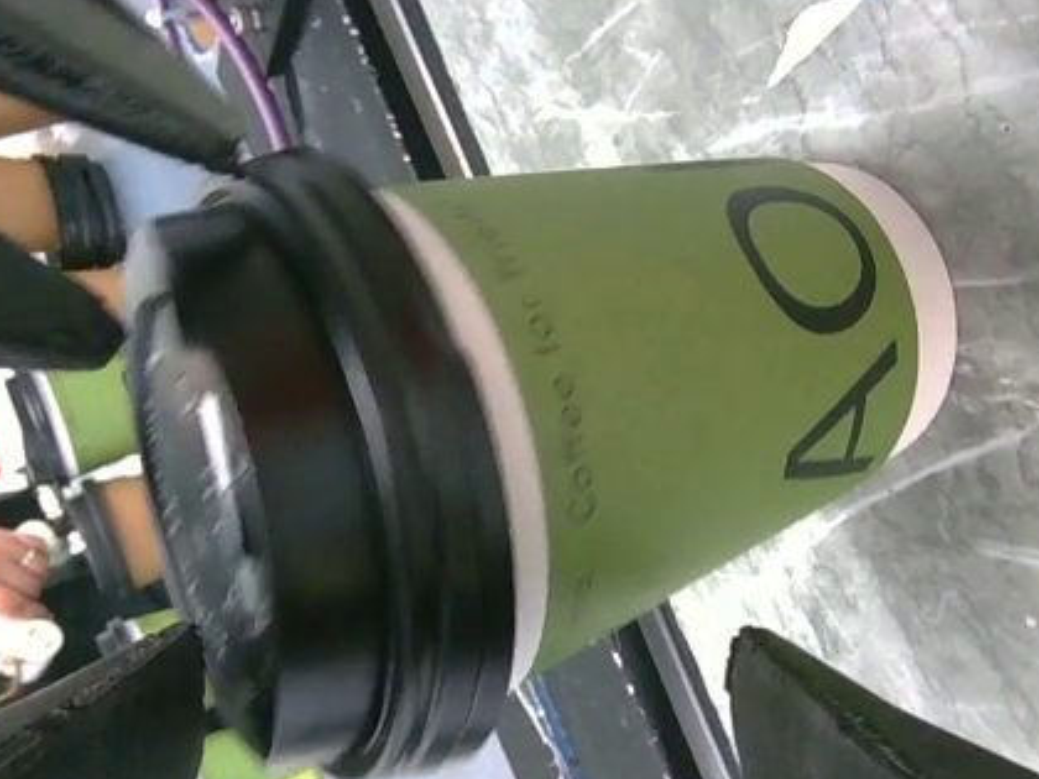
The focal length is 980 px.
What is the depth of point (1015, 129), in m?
0.15
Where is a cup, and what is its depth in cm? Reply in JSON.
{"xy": [458, 419], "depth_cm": 10.3}
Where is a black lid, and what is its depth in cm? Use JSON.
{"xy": [320, 468], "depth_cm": 10.0}
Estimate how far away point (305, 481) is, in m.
0.10
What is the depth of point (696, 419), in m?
0.13
